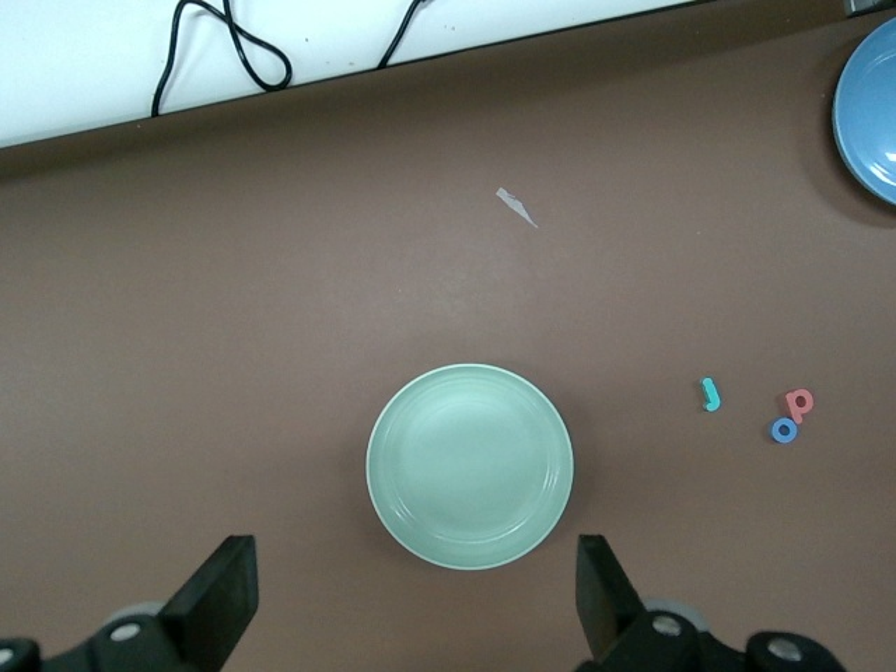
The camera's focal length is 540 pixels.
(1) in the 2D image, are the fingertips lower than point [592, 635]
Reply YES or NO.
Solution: NO.
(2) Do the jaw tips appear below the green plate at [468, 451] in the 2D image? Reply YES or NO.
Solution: YES.
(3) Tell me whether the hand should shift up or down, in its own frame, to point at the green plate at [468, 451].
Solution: Down.
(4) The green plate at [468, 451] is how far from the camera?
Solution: 54.0 centimeters.
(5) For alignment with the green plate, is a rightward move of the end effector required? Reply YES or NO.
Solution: YES.
